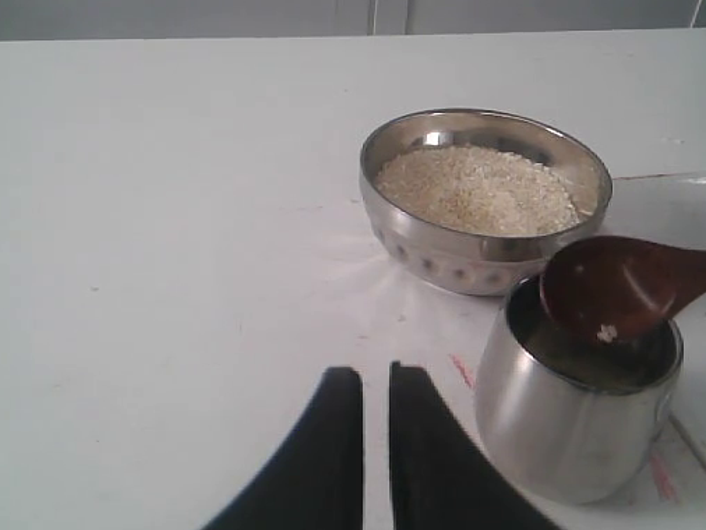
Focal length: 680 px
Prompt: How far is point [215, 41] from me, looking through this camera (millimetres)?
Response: Looks like 727 mm.

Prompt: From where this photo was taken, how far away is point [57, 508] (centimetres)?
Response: The depth is 34.8 cm.

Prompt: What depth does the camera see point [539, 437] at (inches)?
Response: That's 12.5 in.

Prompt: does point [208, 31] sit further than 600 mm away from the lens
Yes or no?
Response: yes

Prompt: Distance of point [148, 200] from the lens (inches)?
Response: 20.4 in or so.

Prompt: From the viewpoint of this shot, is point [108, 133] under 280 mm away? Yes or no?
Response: no

